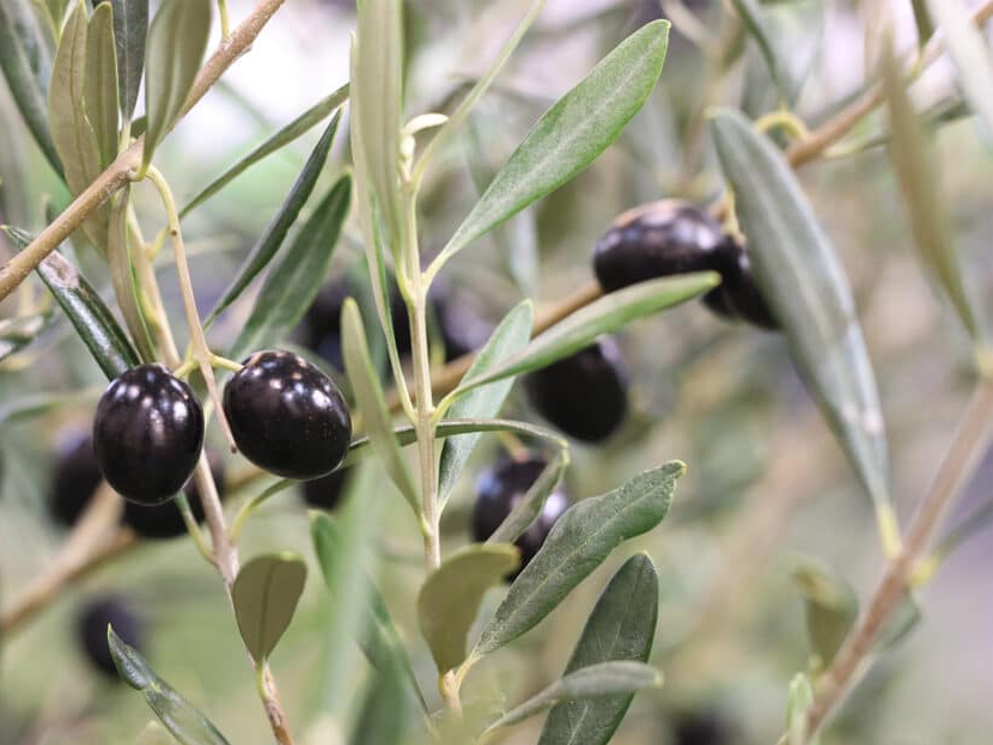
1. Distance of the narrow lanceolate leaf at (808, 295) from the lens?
0.261 meters
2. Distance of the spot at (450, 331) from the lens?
0.328 meters
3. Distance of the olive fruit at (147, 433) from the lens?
0.215 meters
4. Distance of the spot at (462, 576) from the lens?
0.197 meters
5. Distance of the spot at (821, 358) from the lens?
0.263 meters
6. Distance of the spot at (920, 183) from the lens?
0.207 meters
